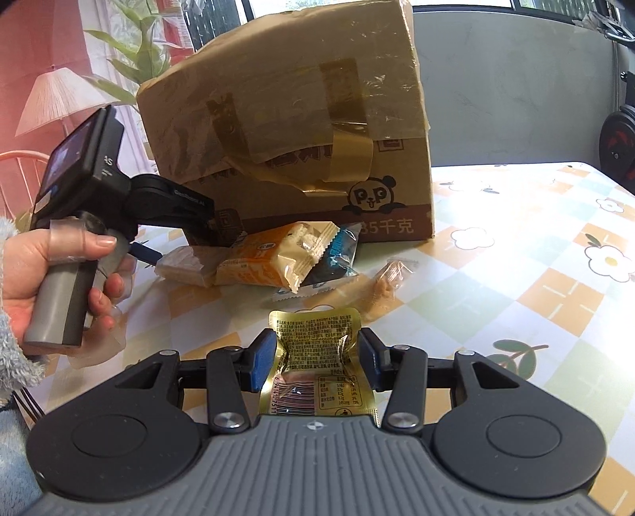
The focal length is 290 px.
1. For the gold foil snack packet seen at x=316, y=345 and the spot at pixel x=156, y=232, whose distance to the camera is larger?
spot at pixel x=156, y=232
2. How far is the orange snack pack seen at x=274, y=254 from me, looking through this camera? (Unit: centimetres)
20.1
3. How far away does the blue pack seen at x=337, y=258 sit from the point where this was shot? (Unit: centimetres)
22.6
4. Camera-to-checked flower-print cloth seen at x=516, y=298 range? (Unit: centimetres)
17.2
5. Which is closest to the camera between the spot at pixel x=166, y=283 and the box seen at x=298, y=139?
box seen at x=298, y=139
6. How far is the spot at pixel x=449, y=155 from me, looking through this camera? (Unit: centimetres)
134.1
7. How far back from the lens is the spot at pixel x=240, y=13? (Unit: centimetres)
123.4
